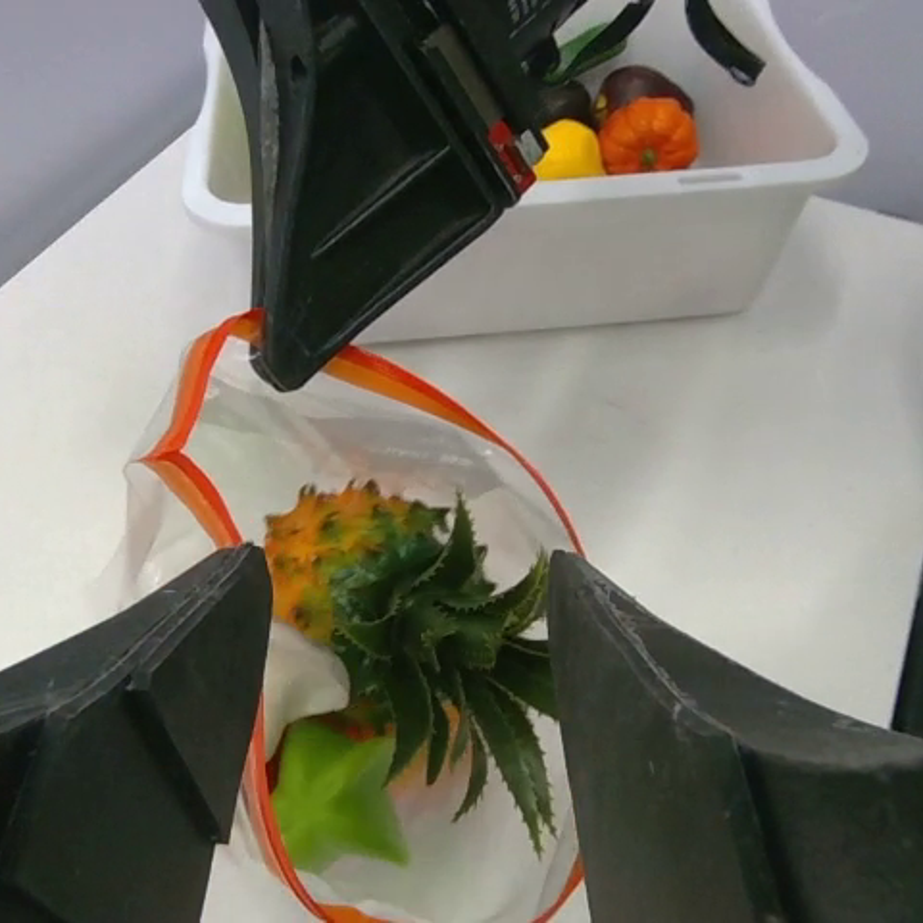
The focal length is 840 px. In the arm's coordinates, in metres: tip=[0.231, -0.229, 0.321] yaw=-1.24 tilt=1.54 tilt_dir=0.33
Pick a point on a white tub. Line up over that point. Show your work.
White tub: pixel (614, 249)
Where the gripper would land: (446, 901)
Gap right in the image ≈ 0.112 m
Gap up in the image ≈ 0.364 m
Image right, in the arm's axes = (cos(yaw), sin(yaw)) = (cos(-1.24), sin(-1.24)) = (0.325, -0.946)
Image up, in the arm's axes = (-sin(yaw), cos(yaw)) = (0.946, 0.325)
Move = gap right × image right + gap up × image up = 0.112 × (0.325, -0.946) + 0.364 × (0.946, 0.325) = (0.381, 0.012) m
New position = tip + move = (0.231, -0.229) + (0.381, 0.012) = (0.612, -0.217) m
Distance to move = √(0.381² + 0.012²) = 0.381 m
Lined up already (within 0.02 m)? 0.381 ≥ 0.02, so no
